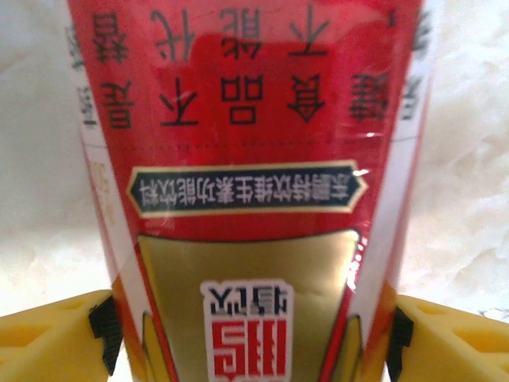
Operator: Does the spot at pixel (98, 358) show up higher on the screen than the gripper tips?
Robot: No.
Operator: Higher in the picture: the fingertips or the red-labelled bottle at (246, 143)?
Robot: The red-labelled bottle at (246, 143).
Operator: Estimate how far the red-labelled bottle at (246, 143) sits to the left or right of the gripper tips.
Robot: Left 0.1 cm.
